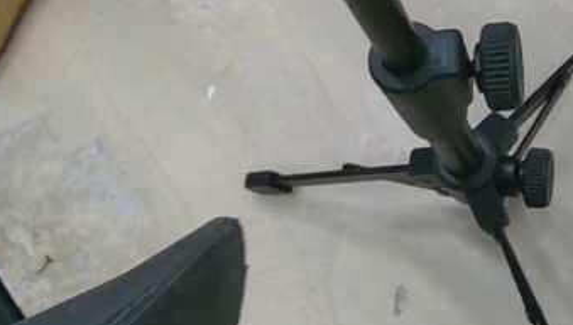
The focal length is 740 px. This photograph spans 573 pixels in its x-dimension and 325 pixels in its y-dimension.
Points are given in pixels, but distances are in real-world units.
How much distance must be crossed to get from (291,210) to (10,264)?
15.4 cm

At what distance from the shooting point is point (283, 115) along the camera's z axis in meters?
0.367

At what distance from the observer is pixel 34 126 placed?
425mm

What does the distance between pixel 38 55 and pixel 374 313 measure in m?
0.248

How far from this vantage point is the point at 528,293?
0.285m

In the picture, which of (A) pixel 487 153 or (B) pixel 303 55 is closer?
(A) pixel 487 153

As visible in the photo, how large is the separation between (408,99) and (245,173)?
0.195 metres

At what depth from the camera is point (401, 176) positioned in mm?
315

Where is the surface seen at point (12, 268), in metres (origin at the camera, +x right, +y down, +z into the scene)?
(-0.136, 0.053, 0.402)

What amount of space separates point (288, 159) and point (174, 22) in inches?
4.28

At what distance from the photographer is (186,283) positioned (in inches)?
4.60

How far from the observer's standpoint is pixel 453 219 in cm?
31.8

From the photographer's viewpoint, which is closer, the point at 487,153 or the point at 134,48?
the point at 487,153

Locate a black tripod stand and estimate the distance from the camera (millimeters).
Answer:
[445, 100], 181 millimeters

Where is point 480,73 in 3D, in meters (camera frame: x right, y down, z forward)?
(0.047, -0.022, 0.173)

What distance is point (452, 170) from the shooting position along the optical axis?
0.759 ft

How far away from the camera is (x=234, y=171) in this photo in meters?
0.369

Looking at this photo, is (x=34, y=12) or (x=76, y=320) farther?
(x=34, y=12)
